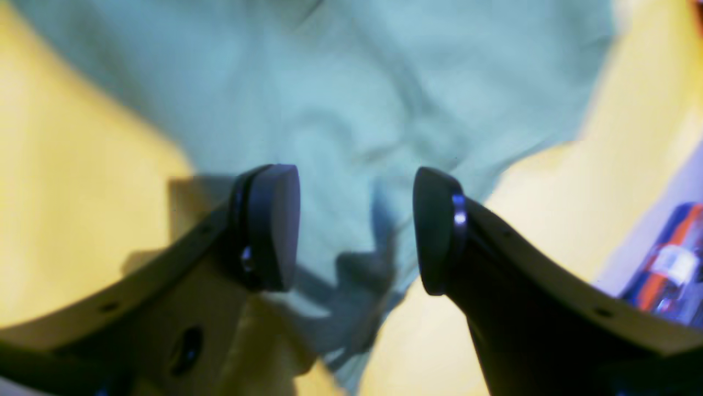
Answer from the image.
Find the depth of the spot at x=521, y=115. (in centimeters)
20.5 centimeters
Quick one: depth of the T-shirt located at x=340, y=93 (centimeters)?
14.5 centimeters
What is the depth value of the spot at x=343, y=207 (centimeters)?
16.1 centimeters
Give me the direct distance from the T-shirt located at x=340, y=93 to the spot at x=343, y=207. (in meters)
0.057 meters
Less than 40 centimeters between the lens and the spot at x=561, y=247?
yes
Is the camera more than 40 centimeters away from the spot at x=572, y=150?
no
